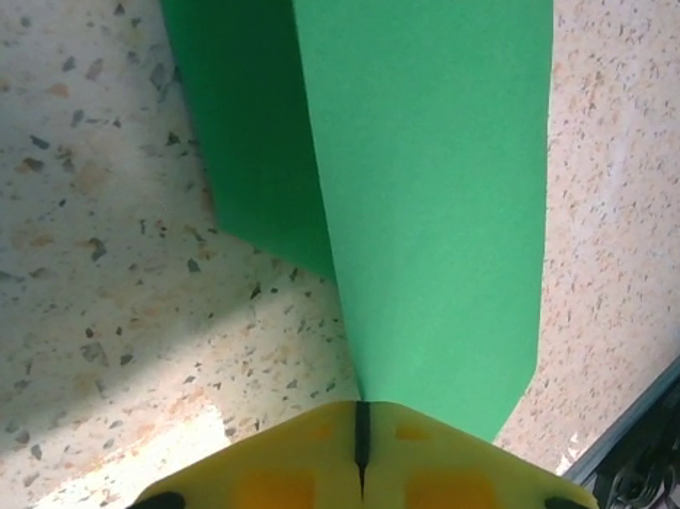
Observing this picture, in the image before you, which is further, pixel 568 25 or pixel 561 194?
pixel 561 194

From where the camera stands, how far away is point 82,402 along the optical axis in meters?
0.10

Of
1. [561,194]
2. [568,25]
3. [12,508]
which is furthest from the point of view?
[561,194]

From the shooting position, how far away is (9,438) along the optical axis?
90 mm

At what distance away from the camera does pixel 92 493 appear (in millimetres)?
104

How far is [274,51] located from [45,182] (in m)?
0.04

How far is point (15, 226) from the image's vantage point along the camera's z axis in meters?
0.08

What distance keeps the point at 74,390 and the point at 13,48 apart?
53 millimetres

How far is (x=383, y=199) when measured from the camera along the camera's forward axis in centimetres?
9.3

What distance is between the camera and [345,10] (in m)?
0.07

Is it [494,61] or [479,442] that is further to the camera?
[494,61]

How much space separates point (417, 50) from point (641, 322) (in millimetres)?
250

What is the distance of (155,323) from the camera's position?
9.9cm

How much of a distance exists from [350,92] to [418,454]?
50 mm

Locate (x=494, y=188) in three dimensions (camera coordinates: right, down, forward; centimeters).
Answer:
(3.4, -1.5, 12.3)

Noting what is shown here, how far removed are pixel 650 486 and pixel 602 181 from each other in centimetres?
25.9

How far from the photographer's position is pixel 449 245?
114 millimetres

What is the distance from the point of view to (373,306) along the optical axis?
3.89 inches

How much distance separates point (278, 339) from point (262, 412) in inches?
0.69

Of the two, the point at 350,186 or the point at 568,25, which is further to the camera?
the point at 568,25

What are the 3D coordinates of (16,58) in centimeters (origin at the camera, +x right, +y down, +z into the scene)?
(-4.1, -2.5, 7.1)

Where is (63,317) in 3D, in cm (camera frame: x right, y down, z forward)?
(-4.2, 1.0, 8.8)

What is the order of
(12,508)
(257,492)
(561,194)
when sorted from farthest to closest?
(561,194)
(12,508)
(257,492)
